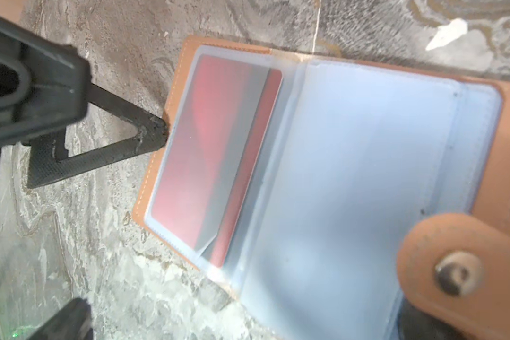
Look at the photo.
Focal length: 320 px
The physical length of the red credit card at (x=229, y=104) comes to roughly 3.3 in.
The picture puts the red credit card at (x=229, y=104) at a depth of 5.9 in.
